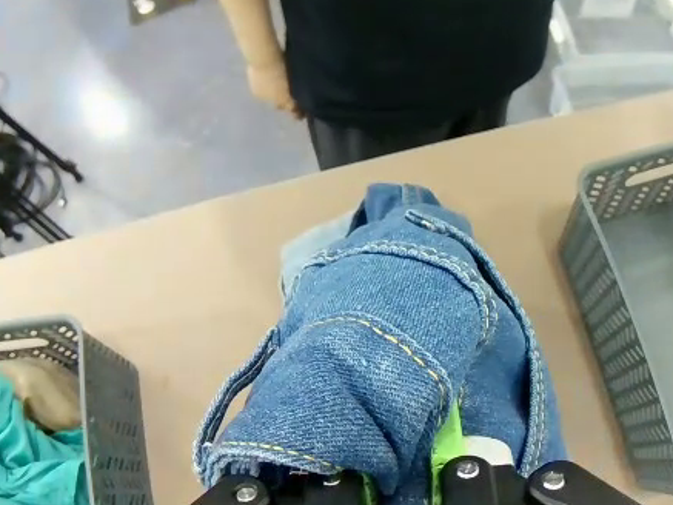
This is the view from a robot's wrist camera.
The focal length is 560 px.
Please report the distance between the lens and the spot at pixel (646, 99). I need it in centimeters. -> Maybe 59.4 cm.
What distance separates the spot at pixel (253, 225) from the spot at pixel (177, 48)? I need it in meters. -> approx 1.561 m
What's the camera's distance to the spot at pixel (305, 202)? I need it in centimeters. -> Its depth is about 59.9 cm.
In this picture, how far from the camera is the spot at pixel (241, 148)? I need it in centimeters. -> Looks like 169.9 cm.
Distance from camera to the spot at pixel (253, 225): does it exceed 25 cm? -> Yes.
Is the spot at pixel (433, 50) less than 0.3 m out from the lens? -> No.
